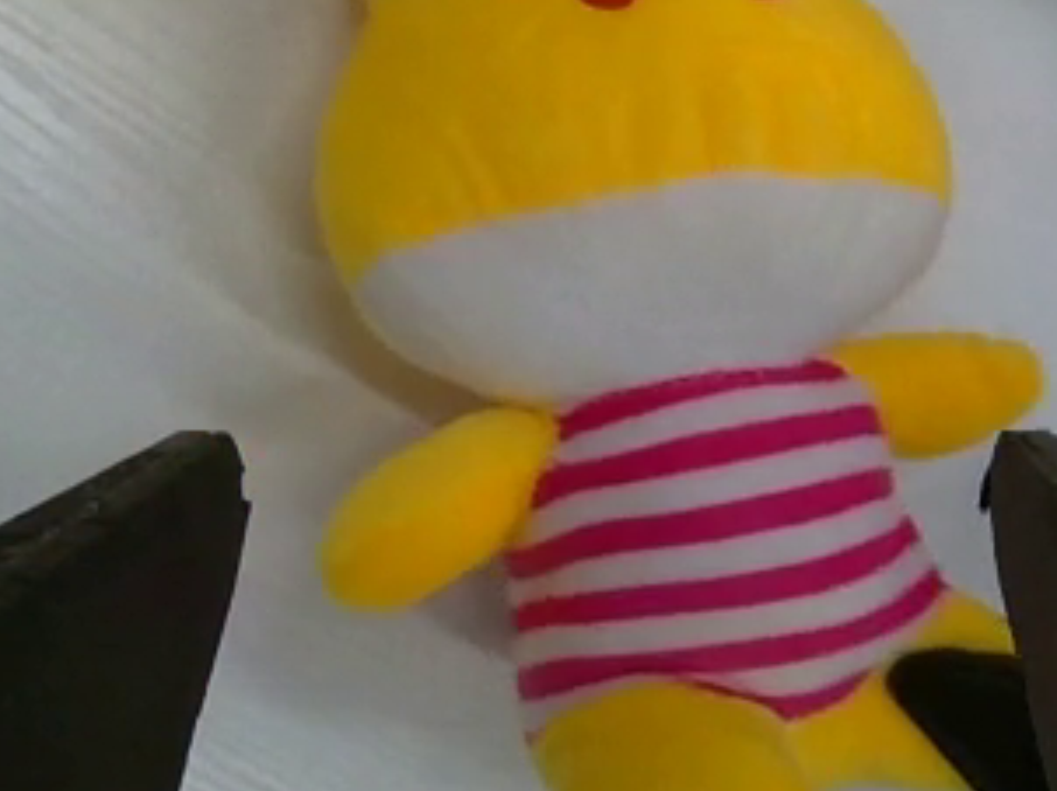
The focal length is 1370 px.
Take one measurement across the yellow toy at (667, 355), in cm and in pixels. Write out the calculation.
Actual size ≈ 12.6 cm
Opposite edges: (404, 355), (1030, 355)
Apparent size = 1030 - 404 = 626 px
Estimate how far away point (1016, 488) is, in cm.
14.3
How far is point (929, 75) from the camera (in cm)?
35.5
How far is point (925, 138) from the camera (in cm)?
24.9
